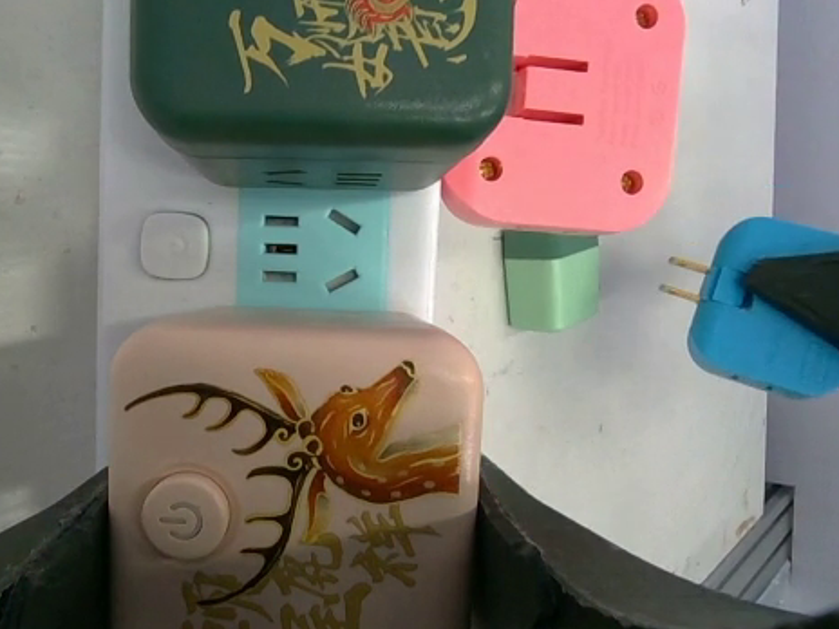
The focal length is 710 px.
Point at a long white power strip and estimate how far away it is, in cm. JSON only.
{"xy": [147, 179], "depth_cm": 14.0}
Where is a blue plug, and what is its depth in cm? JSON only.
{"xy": [747, 342], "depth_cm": 26.8}
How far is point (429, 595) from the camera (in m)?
0.074
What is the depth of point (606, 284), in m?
0.375
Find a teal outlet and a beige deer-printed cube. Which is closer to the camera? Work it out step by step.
Teal outlet: pixel (313, 246), depth ≈ 14.3 cm
Beige deer-printed cube: pixel (297, 450), depth ≈ 10.0 cm
Compare the depths: 10.0 < 14.3
Closer: beige deer-printed cube
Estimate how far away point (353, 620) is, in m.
0.101
